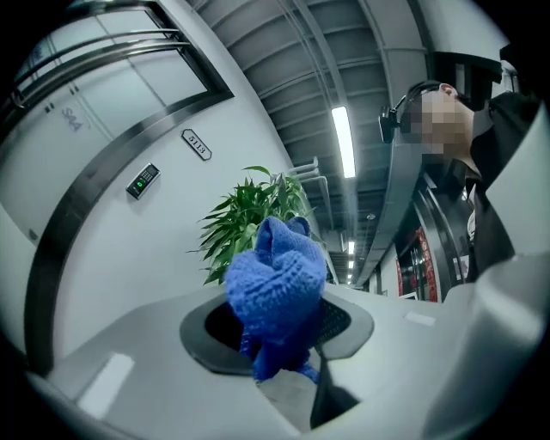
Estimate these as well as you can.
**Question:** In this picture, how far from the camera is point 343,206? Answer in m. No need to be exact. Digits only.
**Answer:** 2.98

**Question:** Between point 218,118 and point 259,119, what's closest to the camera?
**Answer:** point 218,118

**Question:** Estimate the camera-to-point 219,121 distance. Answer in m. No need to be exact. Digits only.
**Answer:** 0.92

